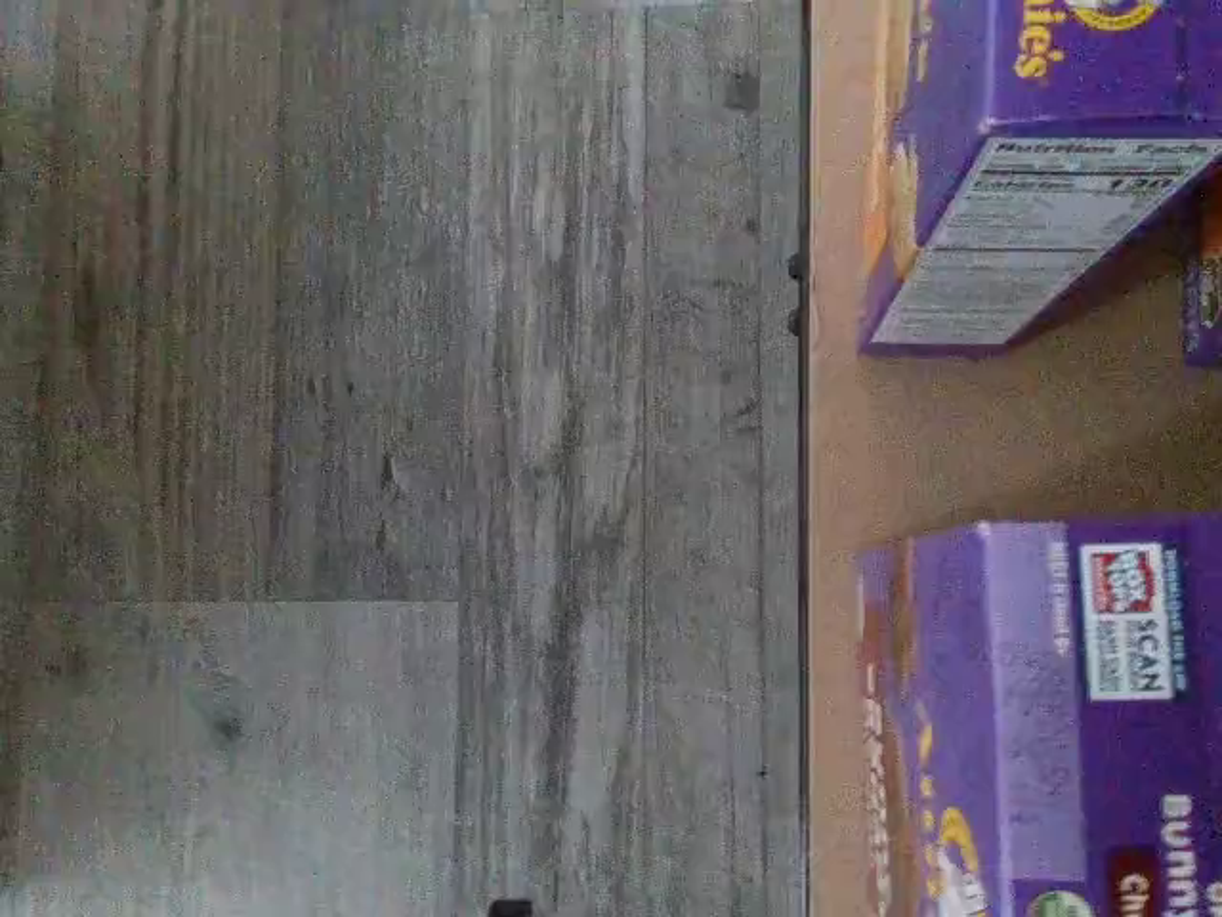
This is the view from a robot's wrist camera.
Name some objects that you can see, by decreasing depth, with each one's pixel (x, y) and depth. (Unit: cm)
- purple snack box: [1016, 144]; 20.4 cm
- purple snack box: [1043, 702]; 18.6 cm

